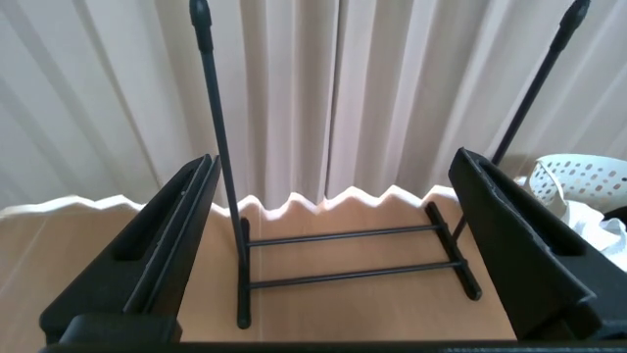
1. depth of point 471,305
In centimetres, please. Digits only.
104.6
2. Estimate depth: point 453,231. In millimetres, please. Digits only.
1266
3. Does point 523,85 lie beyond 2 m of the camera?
No
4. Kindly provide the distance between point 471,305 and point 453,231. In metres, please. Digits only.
0.302
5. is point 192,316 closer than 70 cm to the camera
No
